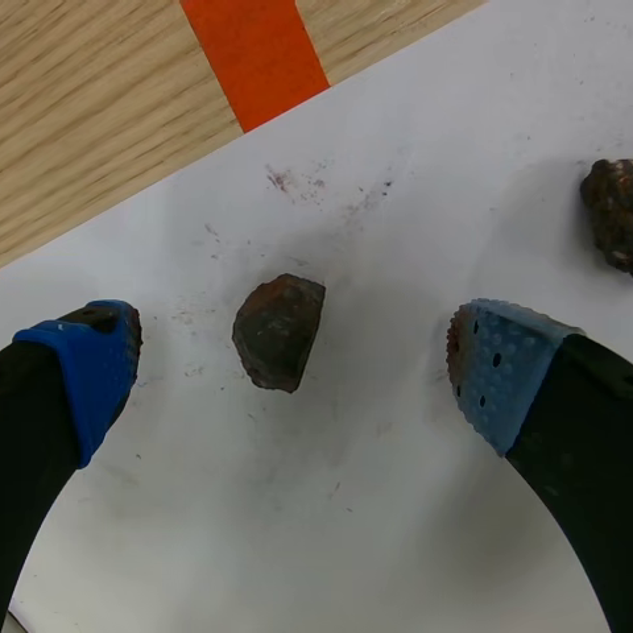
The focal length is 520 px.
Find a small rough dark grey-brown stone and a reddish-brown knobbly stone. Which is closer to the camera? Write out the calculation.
Small rough dark grey-brown stone: at (278, 332), depth ≈ 11.3 cm
Reddish-brown knobbly stone: at (629, 218), depth ≈ 9.3 cm
Comparison: 9.3 < 11.3
Closer: reddish-brown knobbly stone
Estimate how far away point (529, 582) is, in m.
0.159
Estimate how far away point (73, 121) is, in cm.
11.4
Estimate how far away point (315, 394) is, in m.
0.138
